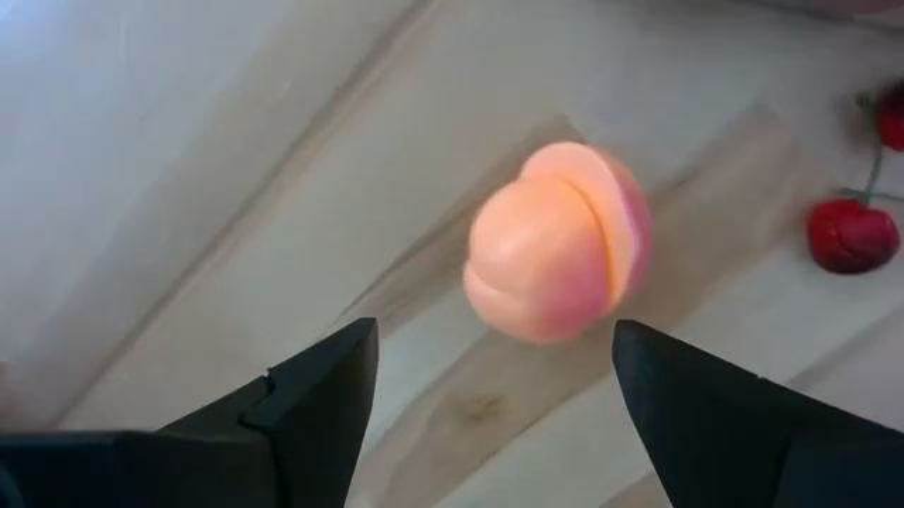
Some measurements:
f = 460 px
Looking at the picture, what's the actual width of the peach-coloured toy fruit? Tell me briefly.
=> Something like 6.1 cm.
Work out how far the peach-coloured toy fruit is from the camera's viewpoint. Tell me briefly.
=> Approximately 12.9 cm.
